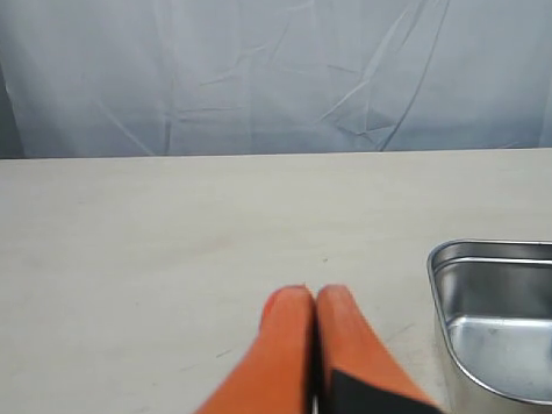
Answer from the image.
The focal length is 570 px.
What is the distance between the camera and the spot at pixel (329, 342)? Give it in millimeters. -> The spot at pixel (329, 342) sits about 93 millimeters away.
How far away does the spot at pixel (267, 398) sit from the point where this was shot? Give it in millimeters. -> It's roughly 77 millimeters from the lens.
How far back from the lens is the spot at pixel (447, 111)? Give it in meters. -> It's about 0.764 meters away.
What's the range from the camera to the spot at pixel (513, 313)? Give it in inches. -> 17.1 inches.
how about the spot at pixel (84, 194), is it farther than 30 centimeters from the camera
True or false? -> true
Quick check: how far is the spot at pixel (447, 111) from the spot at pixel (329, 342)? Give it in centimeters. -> Just about 72.5 centimeters.
